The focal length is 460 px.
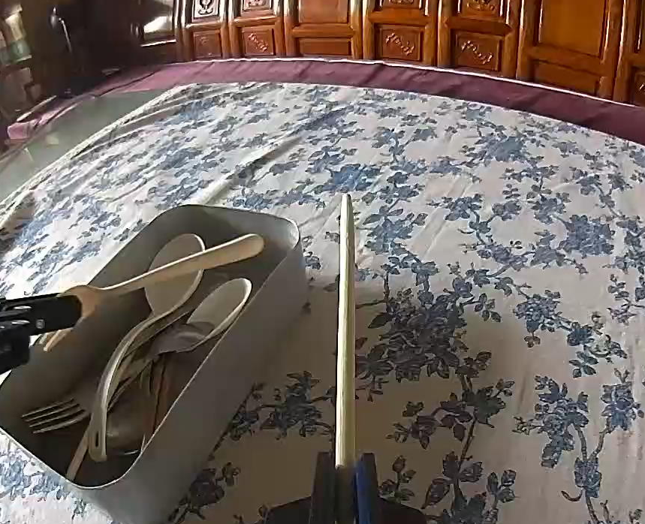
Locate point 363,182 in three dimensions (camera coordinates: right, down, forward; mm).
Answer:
(39, -79, 450)

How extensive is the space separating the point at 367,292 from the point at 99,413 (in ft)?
0.641

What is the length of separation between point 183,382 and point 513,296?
0.758 ft

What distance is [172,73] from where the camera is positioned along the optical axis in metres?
1.438

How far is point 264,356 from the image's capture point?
27.7cm

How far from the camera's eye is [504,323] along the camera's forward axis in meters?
0.292

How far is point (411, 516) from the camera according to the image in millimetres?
86

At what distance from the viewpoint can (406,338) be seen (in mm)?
289

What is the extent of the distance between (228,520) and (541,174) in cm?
43.6

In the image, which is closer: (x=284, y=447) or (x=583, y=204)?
(x=284, y=447)

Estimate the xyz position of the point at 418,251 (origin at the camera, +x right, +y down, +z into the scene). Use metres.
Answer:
(0.074, -0.009, 0.357)

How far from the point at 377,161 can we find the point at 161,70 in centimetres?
135.6

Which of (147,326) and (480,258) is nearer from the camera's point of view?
(147,326)

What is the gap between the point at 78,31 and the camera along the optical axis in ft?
4.941

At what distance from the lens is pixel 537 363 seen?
0.262 metres

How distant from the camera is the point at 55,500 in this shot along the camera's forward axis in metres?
0.216

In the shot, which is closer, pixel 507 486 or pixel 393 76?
pixel 507 486

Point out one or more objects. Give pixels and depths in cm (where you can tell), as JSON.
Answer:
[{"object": "tray", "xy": [187, 426], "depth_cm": 21.0}, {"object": "cream chopstick", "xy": [345, 329]}]
